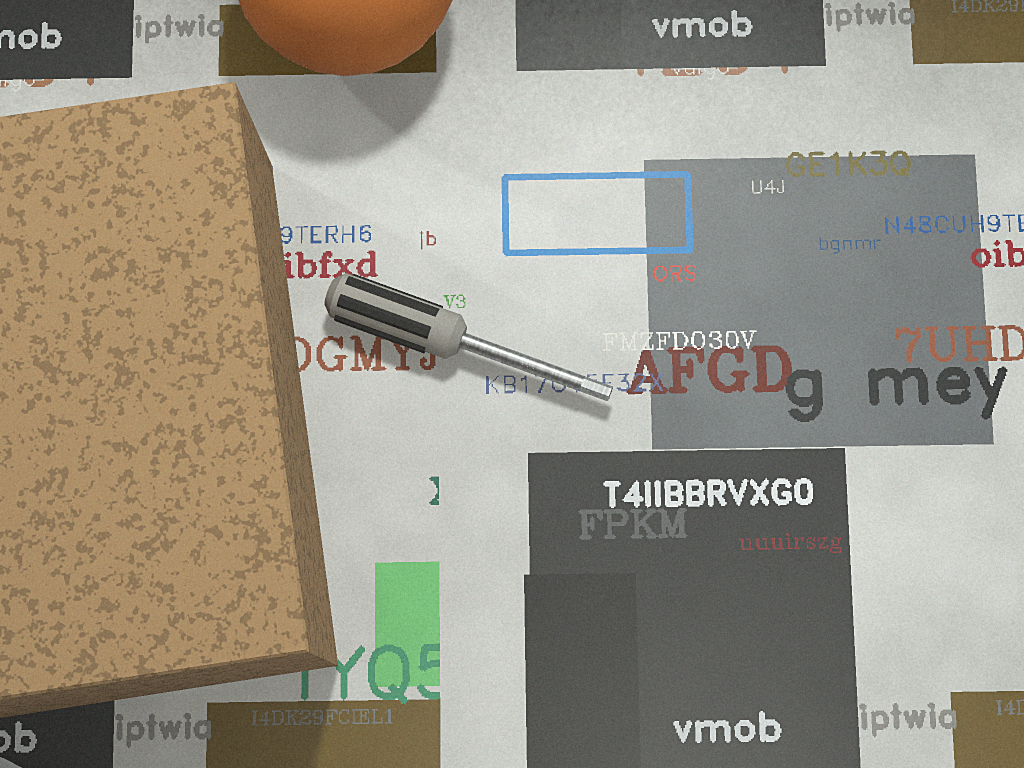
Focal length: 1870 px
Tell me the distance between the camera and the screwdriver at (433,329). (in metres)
0.61 meters
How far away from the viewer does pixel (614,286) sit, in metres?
0.63 meters
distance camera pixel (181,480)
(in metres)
0.53 meters
